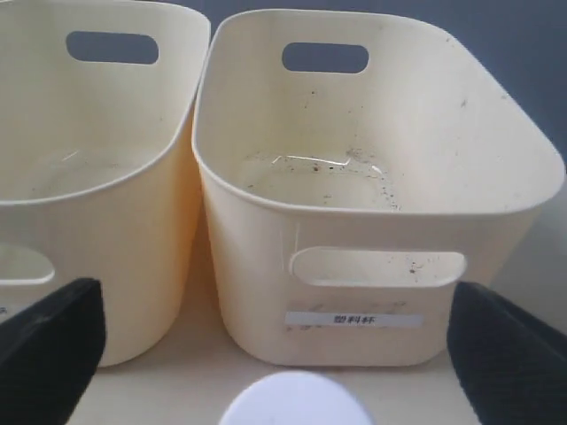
Input: what in-plane offset gets the end effector aligned with the white cap in the wrist cam view
[centimeters] Roughly is fine. Don't use digits.
Output: right: zero centimetres; down: one centimetre
